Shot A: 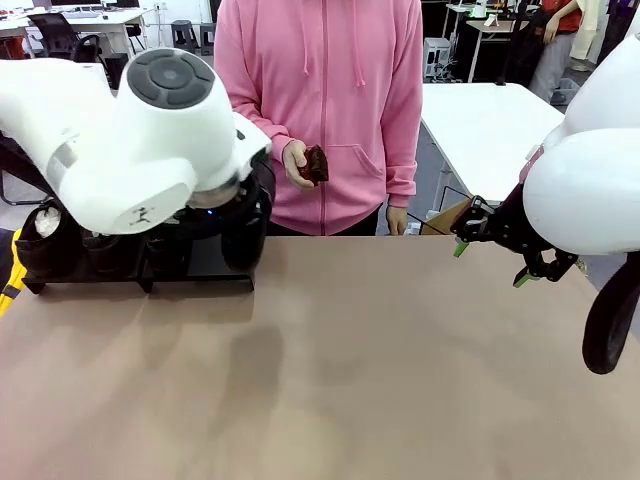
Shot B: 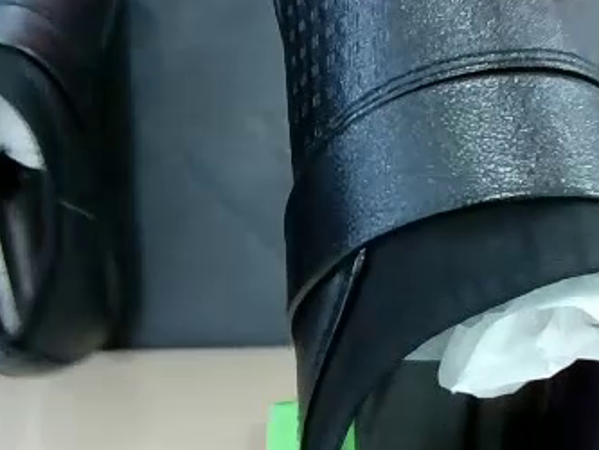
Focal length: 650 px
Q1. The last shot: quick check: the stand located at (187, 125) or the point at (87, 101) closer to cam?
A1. point at (87, 101)

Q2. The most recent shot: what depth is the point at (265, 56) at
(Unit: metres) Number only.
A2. 0.306

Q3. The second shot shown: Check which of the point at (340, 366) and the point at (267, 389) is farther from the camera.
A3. point at (267, 389)

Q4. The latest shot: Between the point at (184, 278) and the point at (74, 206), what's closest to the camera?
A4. point at (74, 206)

